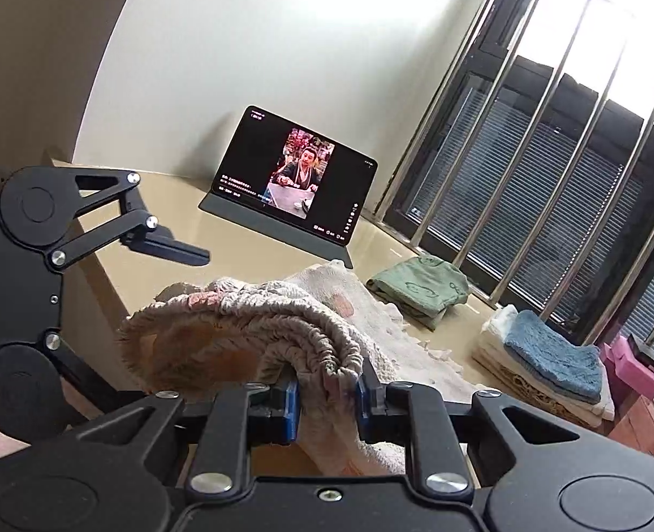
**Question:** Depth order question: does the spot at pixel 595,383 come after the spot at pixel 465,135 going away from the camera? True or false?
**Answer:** False.

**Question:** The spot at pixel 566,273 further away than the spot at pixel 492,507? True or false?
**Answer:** True.

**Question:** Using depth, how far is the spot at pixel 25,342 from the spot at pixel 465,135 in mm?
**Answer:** Around 1114 mm.

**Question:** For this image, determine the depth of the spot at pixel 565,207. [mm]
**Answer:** Around 878 mm.

